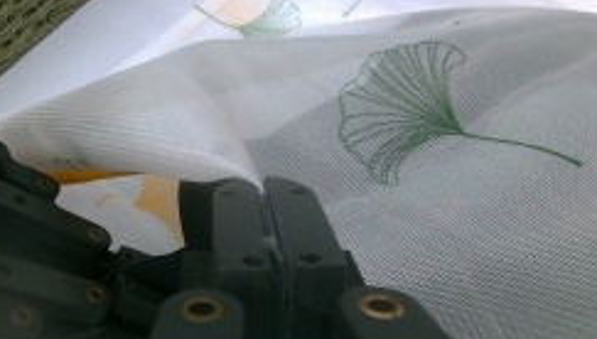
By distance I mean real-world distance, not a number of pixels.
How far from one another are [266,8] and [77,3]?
0.117 metres

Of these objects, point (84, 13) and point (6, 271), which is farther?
point (84, 13)

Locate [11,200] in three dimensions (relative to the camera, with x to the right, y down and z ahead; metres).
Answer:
(-0.078, 0.008, 0.135)

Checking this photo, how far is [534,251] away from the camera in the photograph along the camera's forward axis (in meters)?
0.196

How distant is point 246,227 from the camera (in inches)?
4.46

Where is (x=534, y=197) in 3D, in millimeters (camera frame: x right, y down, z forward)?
(83, 10, 207)

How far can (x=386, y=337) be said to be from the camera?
8.2cm

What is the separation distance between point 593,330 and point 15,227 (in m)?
0.188

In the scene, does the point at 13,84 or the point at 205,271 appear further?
the point at 13,84

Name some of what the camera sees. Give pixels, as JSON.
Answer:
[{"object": "mesh bag", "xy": [480, 143]}]

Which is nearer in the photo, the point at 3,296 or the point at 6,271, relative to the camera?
the point at 3,296

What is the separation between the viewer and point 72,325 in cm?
12.0

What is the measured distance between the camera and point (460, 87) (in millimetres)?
240

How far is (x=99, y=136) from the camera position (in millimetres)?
158

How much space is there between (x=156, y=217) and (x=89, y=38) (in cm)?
13.3

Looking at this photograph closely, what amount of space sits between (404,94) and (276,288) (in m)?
0.159

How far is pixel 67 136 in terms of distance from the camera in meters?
0.161

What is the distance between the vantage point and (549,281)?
7.64 inches
